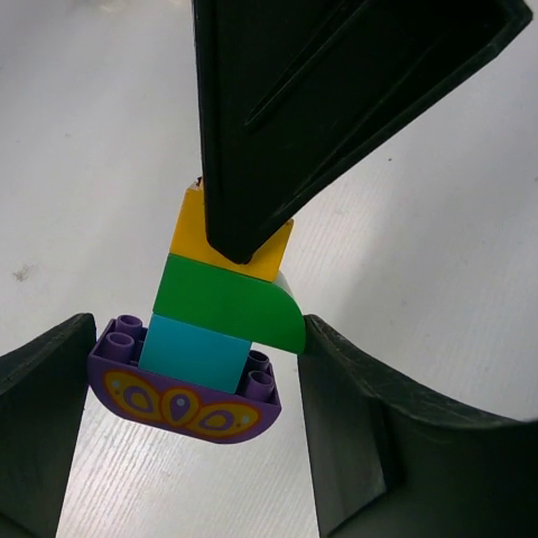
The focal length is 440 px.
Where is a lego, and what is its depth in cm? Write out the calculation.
Pixel: (205, 296)
Edge pixels: (160, 283), (304, 324)
Size in the image = √((304 − 160)² + (324 − 283)²) = 150 px
Physical size ≈ 4.3 cm
Depth = focal length × physical size / size in the image = 440 × 4.3 / 150 = 12.6 cm
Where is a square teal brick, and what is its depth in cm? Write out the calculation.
Pixel: (183, 352)
Edge pixels: (144, 340), (242, 368)
Size in the image = √((242 − 144)² + (368 − 340)²) = 102 px
Physical size ≈ 3.1 cm
Depth = focal length × physical size / size in the image = 440 × 3.1 / 102 = 13.4 cm
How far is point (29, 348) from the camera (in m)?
0.11
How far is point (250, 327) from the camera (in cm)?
12.8
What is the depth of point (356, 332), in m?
0.32
